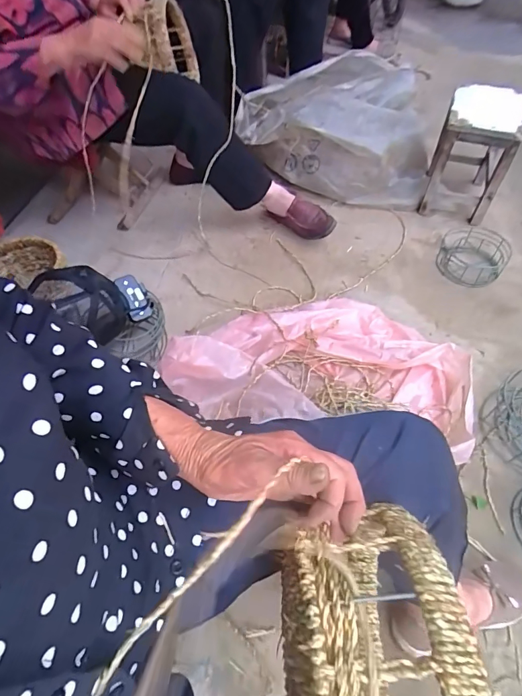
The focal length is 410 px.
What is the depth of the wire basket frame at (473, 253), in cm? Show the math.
Edges: (436, 257), (510, 257)
Physical size ≈ 21.4 cm
Size in the image = 510 − 436 = 74 px
Depth = focal length × physical size / size in the image = 410 × 21.4 / 74 = 118.6 cm
